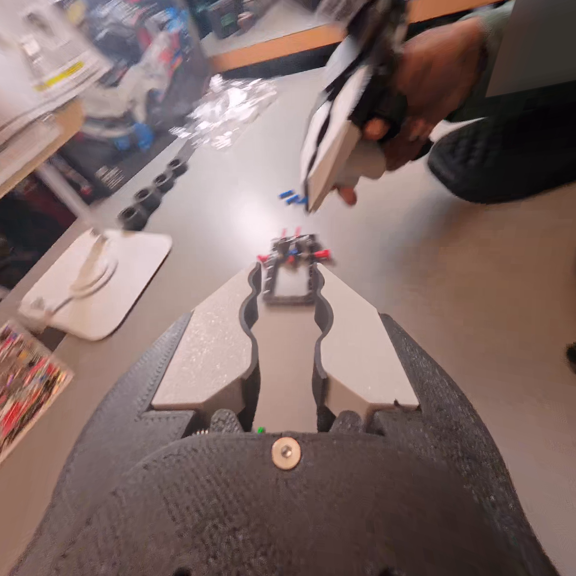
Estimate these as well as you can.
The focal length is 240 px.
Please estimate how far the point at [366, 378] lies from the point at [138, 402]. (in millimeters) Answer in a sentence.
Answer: As the crow flies, the point at [366, 378] to the point at [138, 402] is 62 mm.
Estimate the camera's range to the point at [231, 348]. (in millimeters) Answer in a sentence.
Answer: The point at [231, 348] is at a depth of 79 mm.
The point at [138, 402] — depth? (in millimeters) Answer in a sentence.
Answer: The z-distance from the camera to the point at [138, 402] is 63 mm.
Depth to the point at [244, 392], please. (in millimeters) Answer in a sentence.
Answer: From the viewpoint of this photo, the point at [244, 392] is 71 mm away.
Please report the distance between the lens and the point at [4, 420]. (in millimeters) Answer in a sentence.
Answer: The z-distance from the camera to the point at [4, 420] is 272 mm.
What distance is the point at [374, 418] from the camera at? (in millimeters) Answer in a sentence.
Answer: The point at [374, 418] sits 62 mm from the camera.
